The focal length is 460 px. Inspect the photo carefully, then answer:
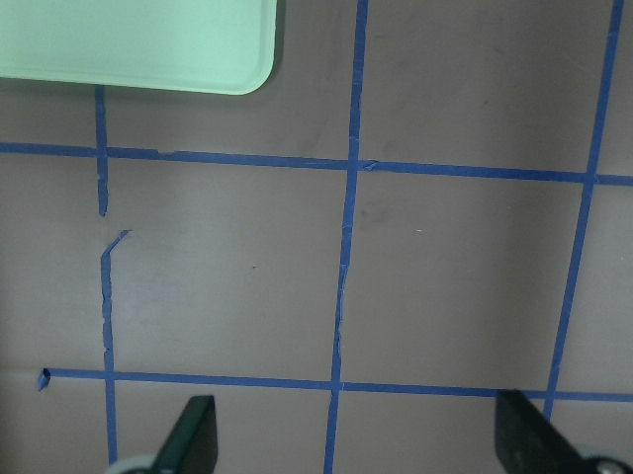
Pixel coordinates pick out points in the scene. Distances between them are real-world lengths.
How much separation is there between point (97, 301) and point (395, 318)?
1.012 feet

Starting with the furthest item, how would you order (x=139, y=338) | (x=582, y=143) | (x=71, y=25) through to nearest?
(x=139, y=338) → (x=582, y=143) → (x=71, y=25)

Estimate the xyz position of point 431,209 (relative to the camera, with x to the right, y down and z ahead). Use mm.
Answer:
(113, -29, 456)

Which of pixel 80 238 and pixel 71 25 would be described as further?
pixel 80 238

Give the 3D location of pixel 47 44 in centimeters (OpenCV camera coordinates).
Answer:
(-24.7, -17.8, 41.7)

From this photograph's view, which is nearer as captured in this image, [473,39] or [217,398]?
[473,39]

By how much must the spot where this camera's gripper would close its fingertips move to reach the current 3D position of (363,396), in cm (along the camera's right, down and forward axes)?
(3.7, 11.4, 33.8)

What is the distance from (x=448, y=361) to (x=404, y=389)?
0.057m

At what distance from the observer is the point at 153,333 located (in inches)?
18.91

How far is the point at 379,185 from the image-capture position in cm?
45.1

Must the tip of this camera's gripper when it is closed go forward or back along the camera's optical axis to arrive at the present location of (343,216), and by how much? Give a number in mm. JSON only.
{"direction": "forward", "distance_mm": 296}

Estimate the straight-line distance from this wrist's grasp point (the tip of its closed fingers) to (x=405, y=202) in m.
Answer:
0.317

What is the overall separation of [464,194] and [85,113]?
0.372m

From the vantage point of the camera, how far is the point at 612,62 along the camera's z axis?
1.407 feet

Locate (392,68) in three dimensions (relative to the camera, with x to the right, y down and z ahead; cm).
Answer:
(6.9, -15.9, 42.8)

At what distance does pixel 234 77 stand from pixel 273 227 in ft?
0.479

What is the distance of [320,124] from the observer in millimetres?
438

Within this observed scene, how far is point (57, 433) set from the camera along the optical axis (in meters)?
0.503

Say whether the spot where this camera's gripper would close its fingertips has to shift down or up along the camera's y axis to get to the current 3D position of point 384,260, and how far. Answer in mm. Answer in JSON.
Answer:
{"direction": "up", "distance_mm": 36}

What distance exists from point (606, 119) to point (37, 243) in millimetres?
572

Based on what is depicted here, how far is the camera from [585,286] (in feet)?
1.560

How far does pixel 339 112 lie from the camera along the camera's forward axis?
17.15 inches

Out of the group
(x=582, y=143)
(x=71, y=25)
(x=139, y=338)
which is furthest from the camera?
(x=139, y=338)

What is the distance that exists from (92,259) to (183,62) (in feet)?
0.703

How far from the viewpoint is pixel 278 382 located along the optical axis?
0.494 m

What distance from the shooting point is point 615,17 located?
42.0cm

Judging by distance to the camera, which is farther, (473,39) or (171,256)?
(171,256)
